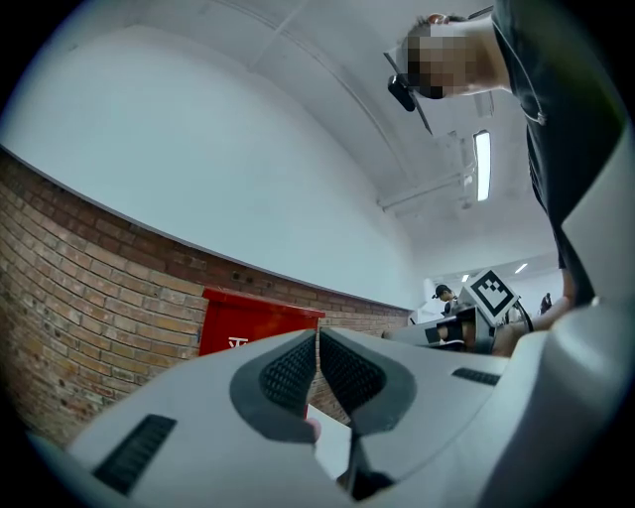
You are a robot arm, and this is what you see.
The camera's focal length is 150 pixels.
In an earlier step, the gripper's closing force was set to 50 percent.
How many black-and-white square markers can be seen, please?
Just one marker
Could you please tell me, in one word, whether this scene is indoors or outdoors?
Indoors
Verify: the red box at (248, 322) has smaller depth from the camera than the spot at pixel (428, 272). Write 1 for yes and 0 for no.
1
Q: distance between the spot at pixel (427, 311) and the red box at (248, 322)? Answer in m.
3.87
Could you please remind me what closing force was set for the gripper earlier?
The gripper's closing force was set to 50 percent.
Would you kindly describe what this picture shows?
A wide-angle view past pale gripper jaws with dark textured pads shows a brick and white wall, a red object, and a person in dark clothing on the right with their face blurred out.
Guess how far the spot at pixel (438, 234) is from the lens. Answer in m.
2.85
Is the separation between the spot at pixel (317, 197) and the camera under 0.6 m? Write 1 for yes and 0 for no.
0
